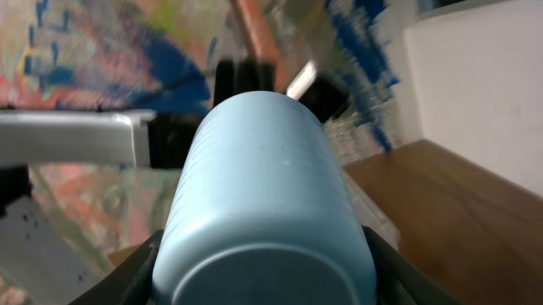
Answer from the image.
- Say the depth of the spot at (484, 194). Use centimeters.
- Approx. 58.5 centimeters.
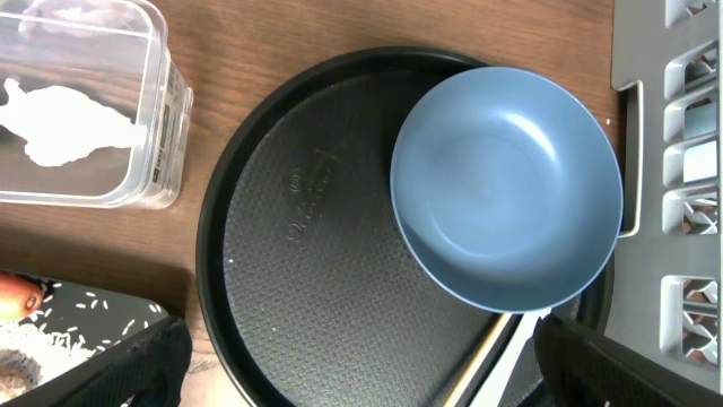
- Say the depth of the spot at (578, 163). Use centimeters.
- Approx. 33.0 centimeters.
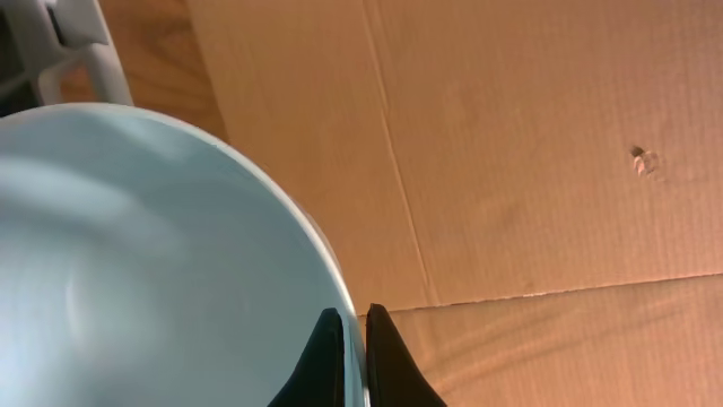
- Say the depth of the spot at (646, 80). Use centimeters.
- Approx. 27.8 centimeters.
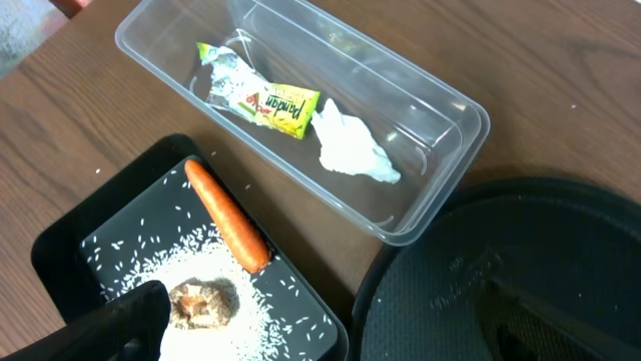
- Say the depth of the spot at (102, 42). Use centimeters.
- Approx. 40.8 centimeters.
